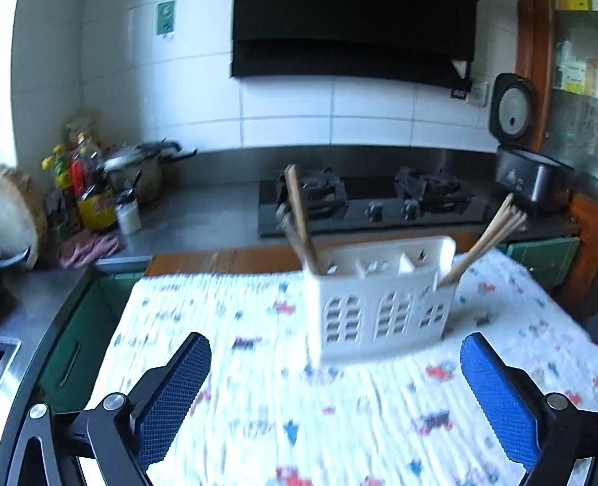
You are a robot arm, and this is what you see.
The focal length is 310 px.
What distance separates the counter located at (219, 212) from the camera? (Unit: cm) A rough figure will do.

Maybe 88 centimetres.

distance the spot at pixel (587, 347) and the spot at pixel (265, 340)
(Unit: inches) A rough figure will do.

Somewhere around 21 inches.

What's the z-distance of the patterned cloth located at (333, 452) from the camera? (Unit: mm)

273 millimetres from the camera.

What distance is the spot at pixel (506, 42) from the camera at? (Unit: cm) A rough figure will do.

Estimated at 93 centimetres.

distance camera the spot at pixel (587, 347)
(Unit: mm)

Around 326 millimetres.

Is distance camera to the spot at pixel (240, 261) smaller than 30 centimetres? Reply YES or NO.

NO

